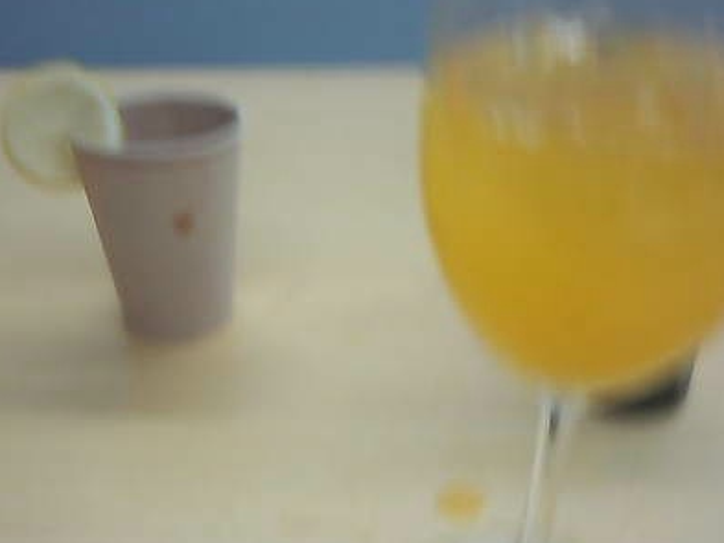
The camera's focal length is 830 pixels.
1. If the beige paper cup were pushed toward the right edge of the photo, would it get horizontally farther from the juice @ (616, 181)?
no
2. If the juice tows the beige paper cup behind it, which way is the pair heading in the image, left or right?
right
